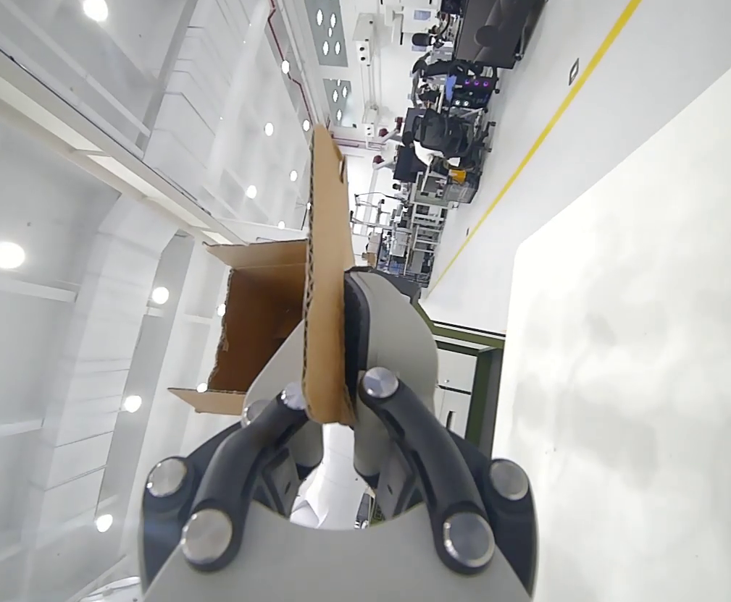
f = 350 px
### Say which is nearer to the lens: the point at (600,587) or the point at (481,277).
point at (600,587)

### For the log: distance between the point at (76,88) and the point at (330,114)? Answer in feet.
13.4

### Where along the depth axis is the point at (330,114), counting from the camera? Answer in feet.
20.5

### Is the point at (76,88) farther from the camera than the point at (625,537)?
Yes.

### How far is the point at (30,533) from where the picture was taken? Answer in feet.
10.2

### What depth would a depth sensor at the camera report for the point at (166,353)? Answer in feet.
14.3

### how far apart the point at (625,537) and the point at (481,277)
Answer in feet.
7.7

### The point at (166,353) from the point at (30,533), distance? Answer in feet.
7.4

